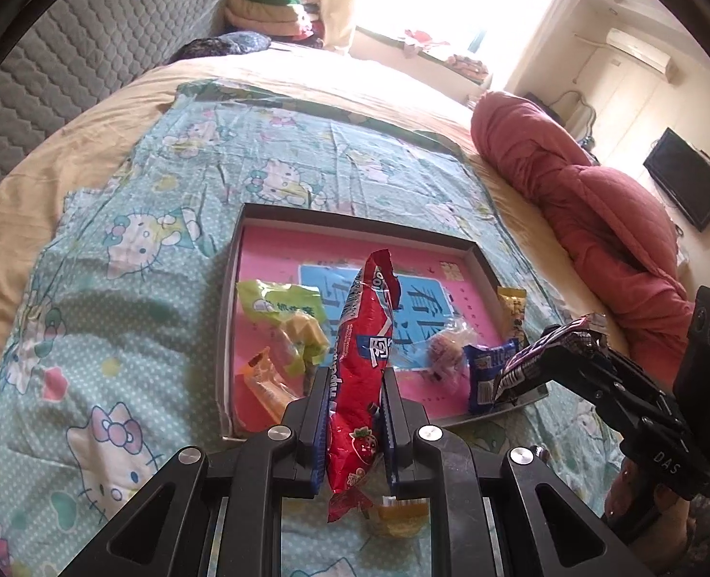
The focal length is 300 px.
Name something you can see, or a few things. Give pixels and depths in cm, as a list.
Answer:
- shallow box (355, 223): 32.6 cm
- bar (547, 350): 12.8 cm
- green packet (283, 307): 23.6 cm
- long red snack packet (364, 350): 11.1 cm
- red quilt (595, 202): 53.9 cm
- teal cartoon-print sheet (124, 278): 19.6 cm

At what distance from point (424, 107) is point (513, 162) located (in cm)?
45.2

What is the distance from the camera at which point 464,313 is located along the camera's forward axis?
1.069ft

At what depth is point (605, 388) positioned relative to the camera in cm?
10.1

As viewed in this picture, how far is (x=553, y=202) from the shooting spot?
2.237 feet

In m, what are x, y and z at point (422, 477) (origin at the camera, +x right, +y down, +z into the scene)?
(0.018, 0.050, 0.066)

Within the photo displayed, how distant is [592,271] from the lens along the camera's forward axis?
0.561 meters

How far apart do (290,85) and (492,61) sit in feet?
9.466

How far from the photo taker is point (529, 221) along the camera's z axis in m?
0.629

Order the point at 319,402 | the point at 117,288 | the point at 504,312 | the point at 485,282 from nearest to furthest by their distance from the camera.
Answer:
the point at 319,402
the point at 117,288
the point at 504,312
the point at 485,282

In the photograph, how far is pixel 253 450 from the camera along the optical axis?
69mm

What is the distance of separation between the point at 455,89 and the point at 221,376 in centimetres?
318.2

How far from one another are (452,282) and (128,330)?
0.348 meters

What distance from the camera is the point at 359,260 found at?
1.046 ft

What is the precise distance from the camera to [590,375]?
4.32 inches

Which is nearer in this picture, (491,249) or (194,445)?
(194,445)

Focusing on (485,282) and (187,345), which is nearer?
(187,345)

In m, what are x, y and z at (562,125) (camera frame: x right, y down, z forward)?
(2.326, -1.877, 2.355)
